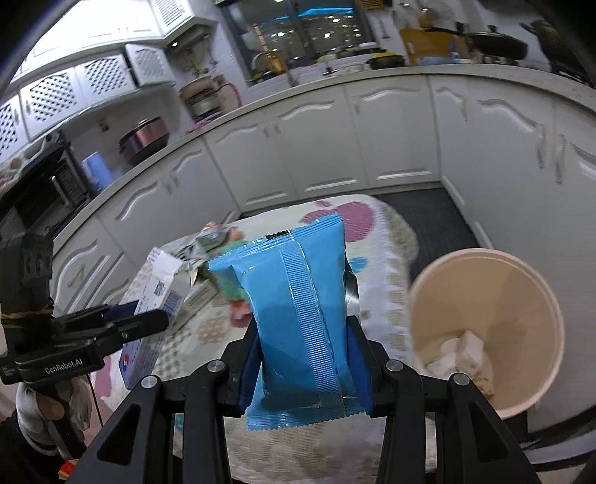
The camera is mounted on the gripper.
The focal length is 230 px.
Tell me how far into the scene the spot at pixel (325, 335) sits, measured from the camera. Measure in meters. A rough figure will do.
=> About 0.11 meters
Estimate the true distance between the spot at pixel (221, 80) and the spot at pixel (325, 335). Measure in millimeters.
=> About 2062 millimeters
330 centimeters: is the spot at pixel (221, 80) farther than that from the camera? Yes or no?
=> No
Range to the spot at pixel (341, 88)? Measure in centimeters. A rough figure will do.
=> About 91 centimeters
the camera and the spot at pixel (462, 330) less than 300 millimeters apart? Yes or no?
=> No
